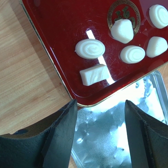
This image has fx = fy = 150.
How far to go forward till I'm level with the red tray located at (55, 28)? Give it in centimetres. 8.9 cm.
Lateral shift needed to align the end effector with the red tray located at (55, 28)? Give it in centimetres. Left by 5.6 cm.
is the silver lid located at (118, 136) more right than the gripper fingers Yes.
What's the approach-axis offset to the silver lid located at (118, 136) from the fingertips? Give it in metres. 0.016 m.
